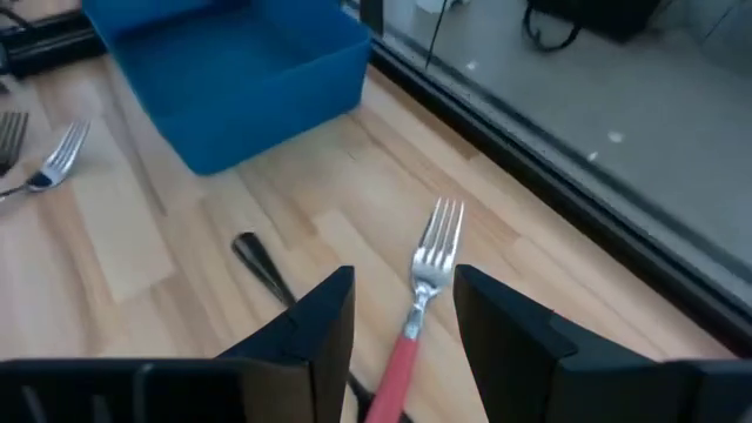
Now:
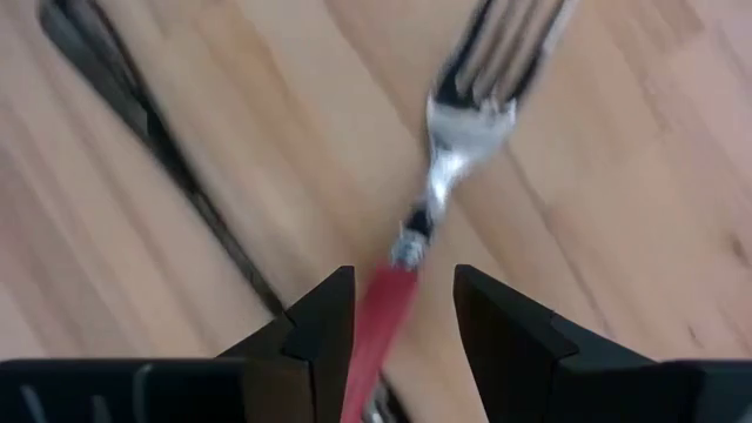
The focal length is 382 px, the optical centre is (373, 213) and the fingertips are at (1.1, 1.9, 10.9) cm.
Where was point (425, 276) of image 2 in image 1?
[421, 348]
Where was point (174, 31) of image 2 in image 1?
[293, 248]
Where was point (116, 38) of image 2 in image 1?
[266, 253]
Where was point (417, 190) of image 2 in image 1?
[410, 307]
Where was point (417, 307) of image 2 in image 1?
[420, 365]
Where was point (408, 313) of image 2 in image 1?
[416, 366]
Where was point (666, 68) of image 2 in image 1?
[511, 250]
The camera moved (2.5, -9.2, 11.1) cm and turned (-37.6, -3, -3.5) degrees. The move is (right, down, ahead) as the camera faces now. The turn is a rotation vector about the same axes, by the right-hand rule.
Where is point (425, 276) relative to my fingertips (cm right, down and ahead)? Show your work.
Same point in image 1: (421, 348)
Lens distortion: small
With the camera's turn undone = (421, 348) rotated by (37.6, 3, 3.5) degrees = (441, 91)
Shift in y = 91 - 276 = -185 px
Pixels from centre = 91 - 213 = -122 px
Depth = (focal length * move down - pixels from centre * move ahead) / shift = (382 * (-9.2) - (-122) * 11.1) / (-185) = (-3514.4 - (-1354.2)) / (-185) = -2160.2 / (-185) = 11.7 cm
Right of the camera = (x - centre x) * depth / focal length = (425 - 373) * 11.7 / 382 = 1.6 cm
Down from the camera = (y - centre y) * depth / focal length = (276 - 213) * 11.7 / 382 = 1.9 cm
From the fingertips = (right, down, depth) - fingertips = (1.6, 1.9, 11.7) - (1.1, 1.9, 10.9) = (0.5, 0.0, 0.8) cm
Is that point where the fingertips would close? maybe
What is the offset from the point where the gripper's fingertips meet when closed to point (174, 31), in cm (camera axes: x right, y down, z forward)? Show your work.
Same point in image 1: (293, 248)
Lens distortion: small
With the camera's turn undone = (293, 248) rotated by (37.6, 3, 3.5) degrees = (308, -34)
Shift in x = 308 - 174 = 134 px
Pixels from centre = 308 - 373 = -65 px
Depth = (focal length * move right - pixels from centre * move ahead) / shift = (382 * 2.5 - (-65) * 11.1) / 134 = (955 - (-721.5)) / 134 = 1676.5 / 134 = 12.5 cm
Right of the camera ~ -6.6 cm
Down from the camera ~ -6.1 cm
From the fingertips = (right, down, depth) - fingertips = (-6.6, -6.1, 12.5) - (1.1, 1.9, 10.9) = (-7.7, -8.0, 1.6) cm
Is that point where the fingertips would close? no
